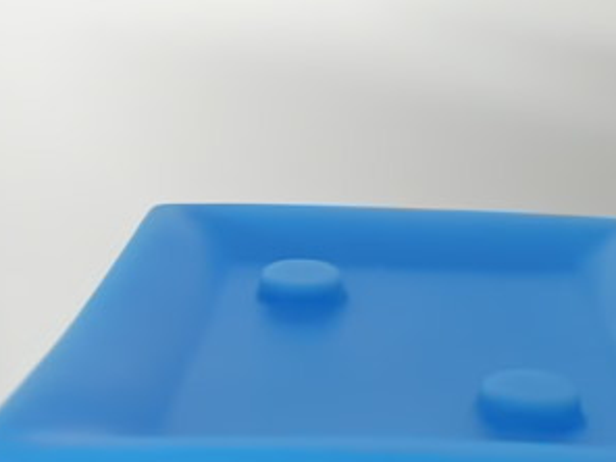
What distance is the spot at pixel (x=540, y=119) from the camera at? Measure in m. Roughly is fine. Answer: Close to 0.24 m.
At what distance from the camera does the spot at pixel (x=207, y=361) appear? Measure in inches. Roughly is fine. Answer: Estimated at 3 in.
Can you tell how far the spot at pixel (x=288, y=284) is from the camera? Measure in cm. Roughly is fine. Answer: Its depth is about 9 cm.
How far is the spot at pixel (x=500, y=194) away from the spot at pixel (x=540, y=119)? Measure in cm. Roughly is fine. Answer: 2 cm or so.
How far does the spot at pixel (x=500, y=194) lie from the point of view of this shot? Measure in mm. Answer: The depth is 244 mm.
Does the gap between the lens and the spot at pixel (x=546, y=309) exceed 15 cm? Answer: no
